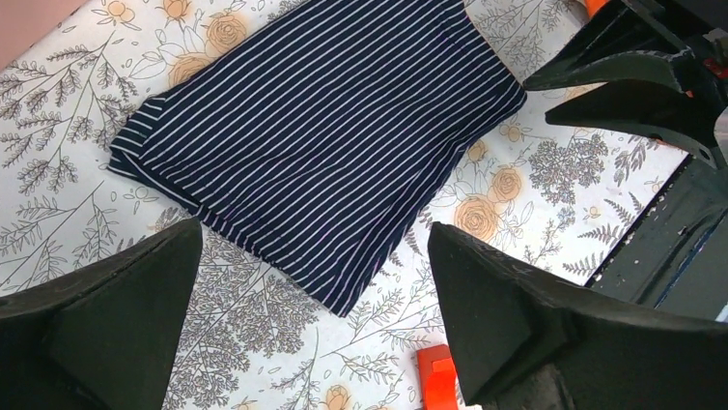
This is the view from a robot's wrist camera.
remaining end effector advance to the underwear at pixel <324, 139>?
13.6 cm

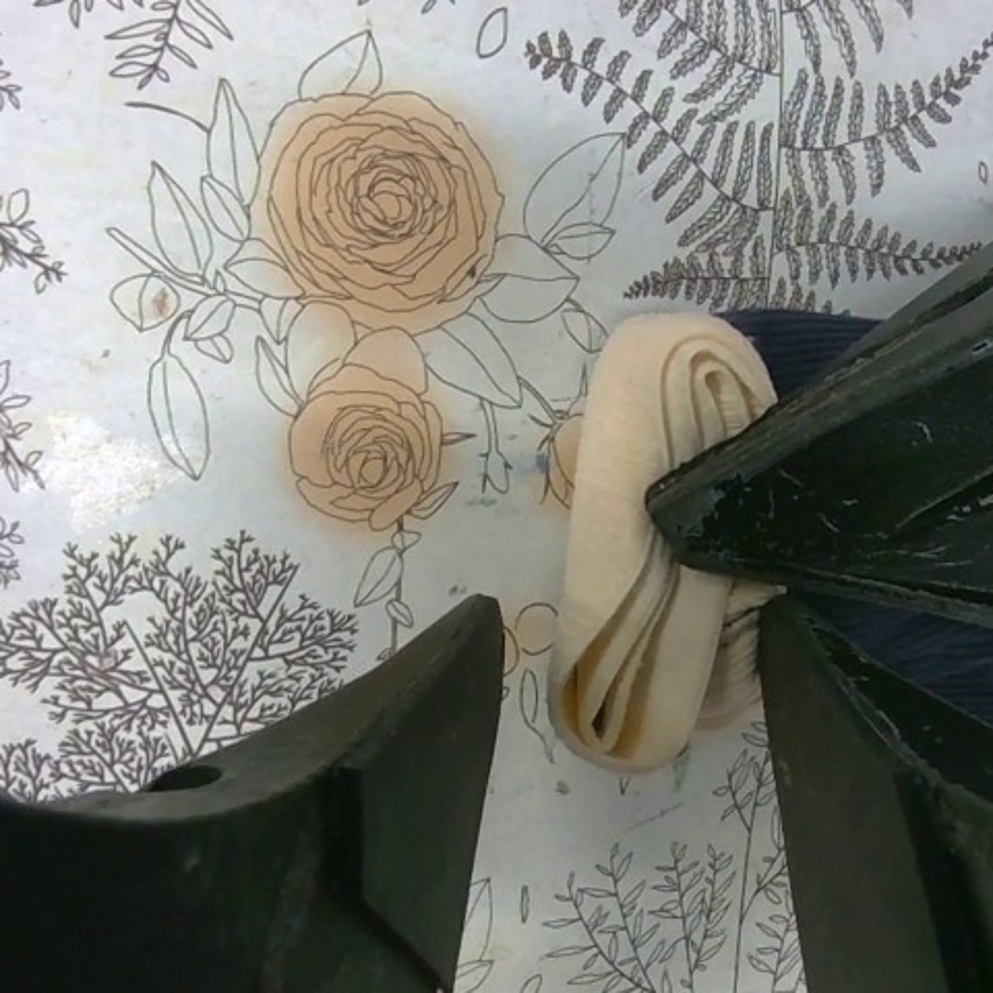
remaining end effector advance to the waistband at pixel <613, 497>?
1.1 cm

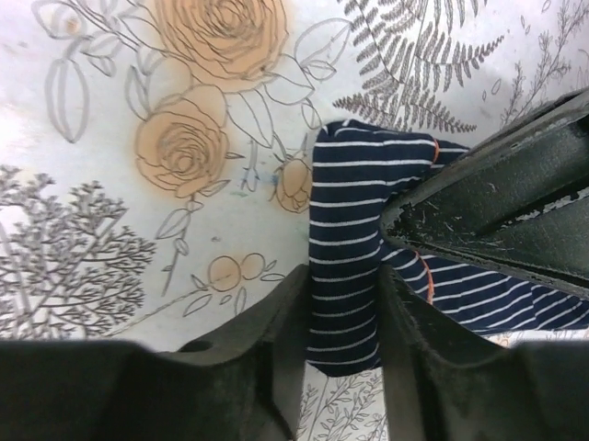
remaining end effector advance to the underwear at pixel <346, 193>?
1.7 cm

